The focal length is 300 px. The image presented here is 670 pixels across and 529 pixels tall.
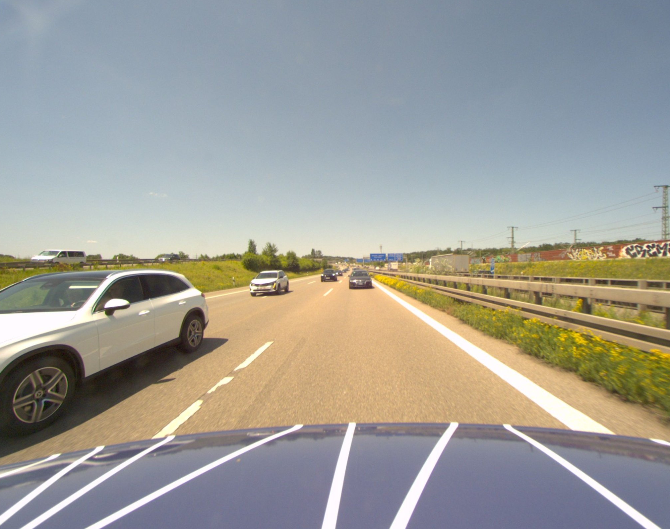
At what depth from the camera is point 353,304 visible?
13925 millimetres

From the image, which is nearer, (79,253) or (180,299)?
(180,299)

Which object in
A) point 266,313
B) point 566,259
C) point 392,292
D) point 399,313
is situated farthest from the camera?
point 566,259

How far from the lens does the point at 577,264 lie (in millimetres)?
45273

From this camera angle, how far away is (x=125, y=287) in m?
4.78

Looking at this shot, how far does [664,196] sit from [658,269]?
68.4 ft

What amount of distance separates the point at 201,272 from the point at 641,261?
188 feet

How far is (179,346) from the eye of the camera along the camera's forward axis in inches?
223

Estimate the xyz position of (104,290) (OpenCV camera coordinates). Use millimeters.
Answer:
(-3370, 383, 4638)

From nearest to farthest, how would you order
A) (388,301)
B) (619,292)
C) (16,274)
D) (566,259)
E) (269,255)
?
(619,292) → (388,301) → (16,274) → (566,259) → (269,255)

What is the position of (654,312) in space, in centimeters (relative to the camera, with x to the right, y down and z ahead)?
(384, 58, 339)

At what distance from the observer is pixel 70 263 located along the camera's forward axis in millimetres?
26681

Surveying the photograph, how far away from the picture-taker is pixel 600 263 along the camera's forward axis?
133 ft

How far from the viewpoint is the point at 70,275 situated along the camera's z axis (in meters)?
24.0

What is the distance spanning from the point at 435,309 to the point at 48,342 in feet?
33.0

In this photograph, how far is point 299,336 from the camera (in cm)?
767

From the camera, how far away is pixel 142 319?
15.7 feet

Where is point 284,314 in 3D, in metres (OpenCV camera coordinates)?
(-1.93, 1.93, 11.76)

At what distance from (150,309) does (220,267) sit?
160ft

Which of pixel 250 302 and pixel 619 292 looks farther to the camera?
pixel 250 302

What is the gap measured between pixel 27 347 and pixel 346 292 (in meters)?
18.0

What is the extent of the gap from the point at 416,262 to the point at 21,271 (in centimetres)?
2837

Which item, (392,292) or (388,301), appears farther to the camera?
(392,292)
